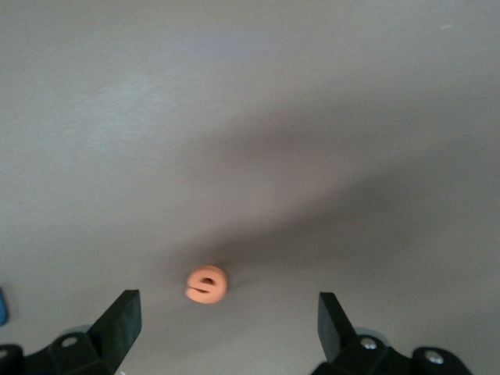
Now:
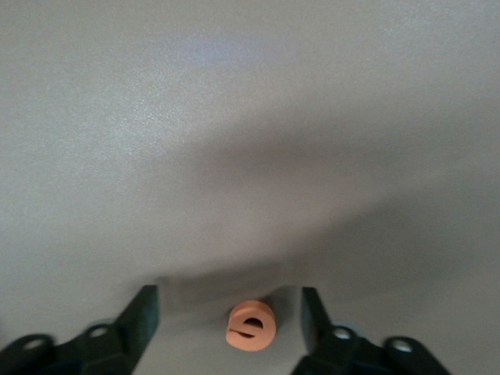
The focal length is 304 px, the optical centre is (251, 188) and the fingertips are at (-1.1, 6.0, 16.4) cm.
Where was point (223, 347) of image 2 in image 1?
[186, 302]
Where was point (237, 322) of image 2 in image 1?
[195, 281]
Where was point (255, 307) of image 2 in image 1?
[208, 270]
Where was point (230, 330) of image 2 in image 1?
[189, 287]
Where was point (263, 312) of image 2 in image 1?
[217, 274]
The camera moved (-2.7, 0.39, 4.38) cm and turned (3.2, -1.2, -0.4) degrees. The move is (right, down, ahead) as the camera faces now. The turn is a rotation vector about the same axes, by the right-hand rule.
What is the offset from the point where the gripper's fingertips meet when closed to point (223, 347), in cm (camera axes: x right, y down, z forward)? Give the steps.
Match in image 1: (186, 302)
Lens distortion: small
Corrected for the turn = (186, 302) rotated by (-3.2, 1.2, 0.4) degrees = (190, 321)
Disparity in x = 190 - 223 = -33 px
Pixels from centre = 190 - 251 = -61 px
Depth = (focal length × move right - pixels from centre × move ahead) / disparity = (304 × (-2.7) - (-61) × 4.38) / (-33) = (-820.8 - (-267.18)) / (-33) = -553.62 / (-33) = 16.8 cm
Right of the camera = (x - centre x) × depth / focal length = (223 - 251) × 16.8 / 304 = -1.5 cm
Down from the camera = (y - centre y) × depth / focal length = (347 - 188) × 16.8 / 304 = 8.8 cm
From the fingertips = (right, down, depth) - fingertips = (-1.5, 8.8, 16.8) - (-1.1, 6.0, 16.4) = (-0.4, 2.8, 0.4) cm
If I closed now, would that point be between the fingertips? no
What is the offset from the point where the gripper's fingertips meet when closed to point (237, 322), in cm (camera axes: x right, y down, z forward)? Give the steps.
Match in image 1: (195, 281)
Lens distortion: small
Corrected for the turn = (195, 281) rotated by (-3.2, 1.2, 0.4) degrees = (200, 299)
Disparity in x = 200 - 237 = -37 px
Pixels from centre = 200 - 251 = -51 px
Depth = (focal length × move right - pixels from centre × move ahead) / disparity = (304 × (-2.7) - (-51) × 4.38) / (-37) = (-820.8 - (-223.38)) / (-37) = -597.42 / (-37) = 16.1 cm
Right of the camera = (x - centre x) × depth / focal length = (237 - 251) × 16.1 / 304 = -0.7 cm
Down from the camera = (y - centre y) × depth / focal length = (322 - 188) × 16.1 / 304 = 7.1 cm
From the fingertips = (right, down, depth) - fingertips = (-0.7, 7.1, 16.1) - (-1.1, 6.0, 16.4) = (0.4, 1.1, -0.3) cm
If I closed now, would that point be between the fingertips? maybe
